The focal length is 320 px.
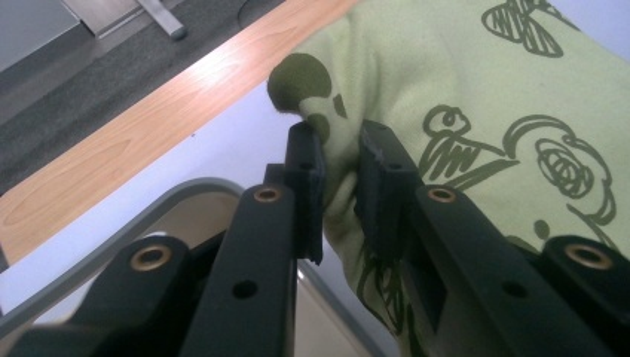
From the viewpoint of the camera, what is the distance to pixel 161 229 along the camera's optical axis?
0.194 m

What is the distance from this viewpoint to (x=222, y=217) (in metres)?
0.219

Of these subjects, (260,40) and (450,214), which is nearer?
(450,214)

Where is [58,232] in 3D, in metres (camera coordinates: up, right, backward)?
(-0.047, -0.222, -0.277)

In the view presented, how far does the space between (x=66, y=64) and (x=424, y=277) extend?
5.654 feet

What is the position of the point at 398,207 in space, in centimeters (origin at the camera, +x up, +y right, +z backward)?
(-0.8, 2.3, -8.7)

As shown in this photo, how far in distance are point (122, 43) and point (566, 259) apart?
1670 millimetres

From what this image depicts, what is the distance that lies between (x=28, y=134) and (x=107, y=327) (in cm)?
155.9

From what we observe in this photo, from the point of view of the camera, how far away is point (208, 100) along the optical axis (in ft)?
1.144

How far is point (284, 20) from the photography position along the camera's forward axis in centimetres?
38.8

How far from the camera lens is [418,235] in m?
0.079

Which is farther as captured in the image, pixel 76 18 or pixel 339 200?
pixel 76 18

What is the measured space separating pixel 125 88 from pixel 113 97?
0.182 ft

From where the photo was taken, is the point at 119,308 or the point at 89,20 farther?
the point at 89,20

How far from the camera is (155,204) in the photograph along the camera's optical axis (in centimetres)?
18.1

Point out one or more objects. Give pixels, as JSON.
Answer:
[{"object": "cloth", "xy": [474, 95]}]

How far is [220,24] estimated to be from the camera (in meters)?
1.356

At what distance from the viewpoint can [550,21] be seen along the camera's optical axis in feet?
0.485
